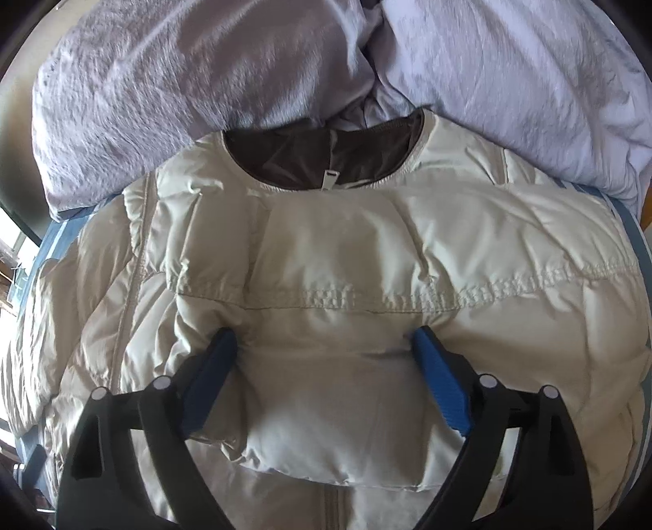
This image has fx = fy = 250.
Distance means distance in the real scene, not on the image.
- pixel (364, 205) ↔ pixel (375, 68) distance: 0.18 m
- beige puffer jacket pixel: (367, 253)
